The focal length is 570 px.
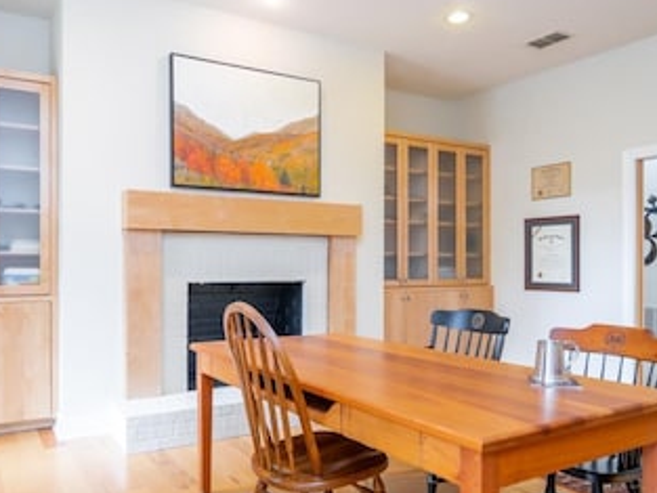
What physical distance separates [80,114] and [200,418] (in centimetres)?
198

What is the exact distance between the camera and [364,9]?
3831mm

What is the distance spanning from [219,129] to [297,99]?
658mm

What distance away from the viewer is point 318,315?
418 cm

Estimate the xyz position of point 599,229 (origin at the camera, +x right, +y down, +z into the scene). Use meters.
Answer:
(2.19, -0.14, 4.70)

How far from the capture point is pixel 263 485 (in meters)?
1.96

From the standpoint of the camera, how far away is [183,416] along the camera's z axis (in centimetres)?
330

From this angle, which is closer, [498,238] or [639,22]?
[639,22]

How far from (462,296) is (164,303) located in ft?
9.47

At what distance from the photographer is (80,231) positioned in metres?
3.35

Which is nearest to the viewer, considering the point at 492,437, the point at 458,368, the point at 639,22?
the point at 492,437

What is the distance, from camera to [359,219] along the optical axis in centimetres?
429

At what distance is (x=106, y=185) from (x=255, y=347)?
6.74 feet

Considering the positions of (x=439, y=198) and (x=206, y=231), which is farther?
(x=439, y=198)

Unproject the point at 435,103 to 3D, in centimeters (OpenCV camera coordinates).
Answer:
(109, -147, 589)

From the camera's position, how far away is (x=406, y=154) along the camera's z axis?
5.06m

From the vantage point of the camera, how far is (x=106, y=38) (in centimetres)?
343

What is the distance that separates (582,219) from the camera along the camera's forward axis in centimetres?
482

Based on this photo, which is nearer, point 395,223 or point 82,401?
point 82,401

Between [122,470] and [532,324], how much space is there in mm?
3748

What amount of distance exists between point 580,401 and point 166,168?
2821mm

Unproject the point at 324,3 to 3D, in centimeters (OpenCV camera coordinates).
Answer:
(-4, -160, 373)

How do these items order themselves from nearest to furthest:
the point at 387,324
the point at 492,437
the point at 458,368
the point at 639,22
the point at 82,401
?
the point at 492,437
the point at 458,368
the point at 82,401
the point at 639,22
the point at 387,324
